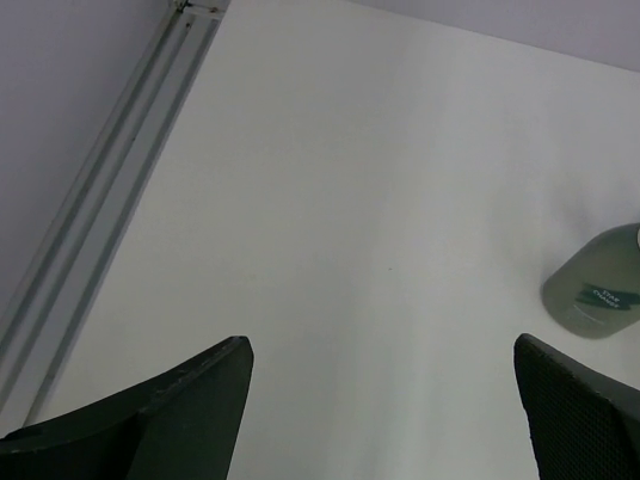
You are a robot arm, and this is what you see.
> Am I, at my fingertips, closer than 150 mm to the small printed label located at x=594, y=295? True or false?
False
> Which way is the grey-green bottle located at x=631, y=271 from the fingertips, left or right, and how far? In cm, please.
20.3 cm right
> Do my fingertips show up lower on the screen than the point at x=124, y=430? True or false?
False
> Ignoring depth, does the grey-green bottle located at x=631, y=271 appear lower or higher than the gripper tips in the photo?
Higher
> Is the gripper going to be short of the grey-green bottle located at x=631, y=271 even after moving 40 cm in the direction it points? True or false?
False
